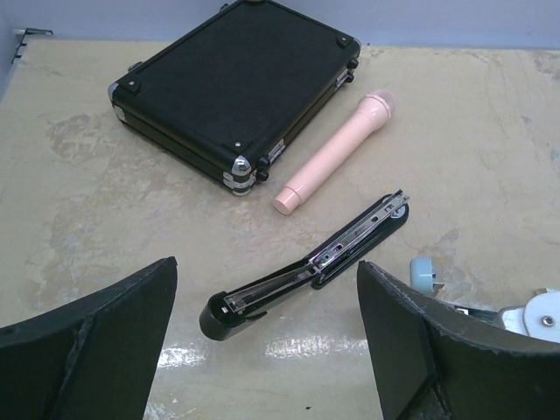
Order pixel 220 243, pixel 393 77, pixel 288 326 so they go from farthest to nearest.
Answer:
pixel 393 77 → pixel 220 243 → pixel 288 326

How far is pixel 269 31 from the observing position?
0.483 m

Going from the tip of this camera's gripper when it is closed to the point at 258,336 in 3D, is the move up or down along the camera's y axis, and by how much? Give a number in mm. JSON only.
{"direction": "down", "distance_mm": 96}

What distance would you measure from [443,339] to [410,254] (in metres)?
0.340

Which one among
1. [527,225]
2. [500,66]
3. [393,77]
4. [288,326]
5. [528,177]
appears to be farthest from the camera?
[500,66]

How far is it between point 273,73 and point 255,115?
0.079 m

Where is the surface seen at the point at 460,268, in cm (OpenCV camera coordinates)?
(20.1, 6.4, 38.9)

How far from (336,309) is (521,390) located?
310 millimetres

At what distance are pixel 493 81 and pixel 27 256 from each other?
2.338 feet

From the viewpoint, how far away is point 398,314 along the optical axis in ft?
0.321

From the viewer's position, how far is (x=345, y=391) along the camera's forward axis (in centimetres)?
31.5

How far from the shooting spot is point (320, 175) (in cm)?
40.6

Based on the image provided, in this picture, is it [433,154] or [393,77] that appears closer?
[433,154]

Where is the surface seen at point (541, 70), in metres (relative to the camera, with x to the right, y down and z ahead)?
(0.456, -0.254, 0.602)

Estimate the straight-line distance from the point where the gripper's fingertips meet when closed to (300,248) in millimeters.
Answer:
237

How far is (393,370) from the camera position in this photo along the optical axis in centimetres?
10.2

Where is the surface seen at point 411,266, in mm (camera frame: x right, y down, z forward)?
(100, 43, 270)

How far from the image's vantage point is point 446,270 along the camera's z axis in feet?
1.269

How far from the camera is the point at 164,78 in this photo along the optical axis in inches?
16.32

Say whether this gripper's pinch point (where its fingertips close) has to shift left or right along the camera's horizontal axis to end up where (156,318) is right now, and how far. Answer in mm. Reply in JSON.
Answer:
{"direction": "left", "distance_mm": 38}

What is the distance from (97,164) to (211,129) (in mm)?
156

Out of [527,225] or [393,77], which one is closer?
[527,225]

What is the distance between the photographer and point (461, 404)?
65mm

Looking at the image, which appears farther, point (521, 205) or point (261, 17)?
point (261, 17)

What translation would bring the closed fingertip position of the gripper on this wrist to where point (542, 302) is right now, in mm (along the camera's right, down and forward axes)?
(142, 22, 27)

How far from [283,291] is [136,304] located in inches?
7.56

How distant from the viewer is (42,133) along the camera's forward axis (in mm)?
431
